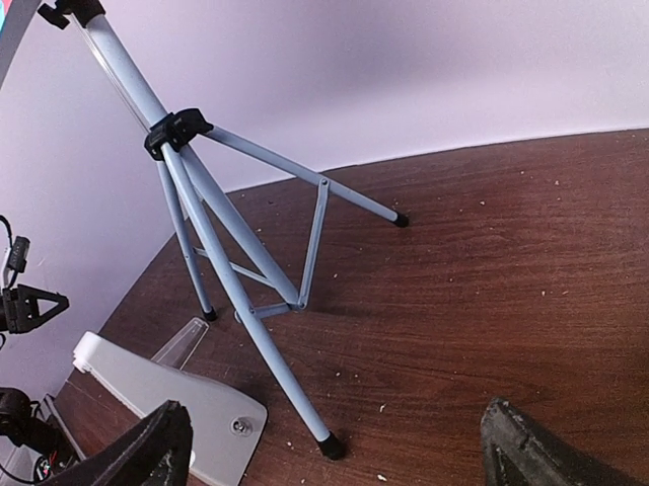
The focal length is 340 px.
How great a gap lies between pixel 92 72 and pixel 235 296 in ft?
2.923

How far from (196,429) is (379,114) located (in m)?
0.576

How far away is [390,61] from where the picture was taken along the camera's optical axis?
0.530 metres

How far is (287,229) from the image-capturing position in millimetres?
613

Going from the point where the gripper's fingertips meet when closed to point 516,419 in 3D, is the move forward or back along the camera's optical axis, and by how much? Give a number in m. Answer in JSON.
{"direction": "back", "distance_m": 0.020}

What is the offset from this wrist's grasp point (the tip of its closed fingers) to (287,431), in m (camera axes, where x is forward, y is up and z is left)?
(0.225, -0.143, 0.045)

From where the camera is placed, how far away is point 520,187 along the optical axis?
16.67 inches

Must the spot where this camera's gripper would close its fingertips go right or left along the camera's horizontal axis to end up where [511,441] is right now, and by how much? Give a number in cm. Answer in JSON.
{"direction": "right", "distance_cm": 4.6}

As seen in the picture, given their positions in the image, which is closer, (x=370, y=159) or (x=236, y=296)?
(x=236, y=296)

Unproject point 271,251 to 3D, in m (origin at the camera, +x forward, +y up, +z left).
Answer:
(0.585, -0.018, 0.100)

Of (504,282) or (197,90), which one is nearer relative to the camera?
(504,282)

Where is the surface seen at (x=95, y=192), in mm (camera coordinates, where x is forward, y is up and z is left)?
(746, 124, 605)

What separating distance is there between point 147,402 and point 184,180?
18.9 centimetres

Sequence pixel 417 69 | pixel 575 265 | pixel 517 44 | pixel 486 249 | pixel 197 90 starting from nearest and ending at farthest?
pixel 575 265 < pixel 486 249 < pixel 517 44 < pixel 417 69 < pixel 197 90

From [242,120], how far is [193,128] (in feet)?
1.737

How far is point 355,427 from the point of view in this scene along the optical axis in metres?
0.291

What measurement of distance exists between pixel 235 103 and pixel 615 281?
2.520 feet

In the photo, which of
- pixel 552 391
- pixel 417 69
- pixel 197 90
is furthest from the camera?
pixel 197 90

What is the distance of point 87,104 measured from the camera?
0.711 m

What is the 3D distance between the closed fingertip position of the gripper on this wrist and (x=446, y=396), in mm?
227

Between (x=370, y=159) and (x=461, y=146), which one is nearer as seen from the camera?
(x=461, y=146)

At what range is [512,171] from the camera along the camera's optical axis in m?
0.456

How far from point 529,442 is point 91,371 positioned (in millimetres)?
288

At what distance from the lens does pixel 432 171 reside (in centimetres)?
54.7

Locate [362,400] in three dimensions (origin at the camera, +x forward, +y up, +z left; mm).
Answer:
(312, -156, -32)

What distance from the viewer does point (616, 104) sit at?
0.396 metres

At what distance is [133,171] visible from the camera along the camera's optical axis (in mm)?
840
